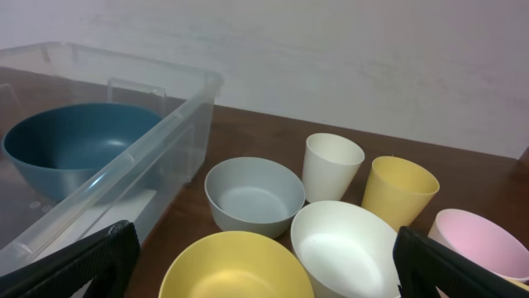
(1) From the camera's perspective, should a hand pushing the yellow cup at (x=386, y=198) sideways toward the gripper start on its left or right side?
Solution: Right
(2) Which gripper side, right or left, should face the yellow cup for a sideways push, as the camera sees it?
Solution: Right
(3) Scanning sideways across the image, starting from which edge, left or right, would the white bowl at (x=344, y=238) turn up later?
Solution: Left
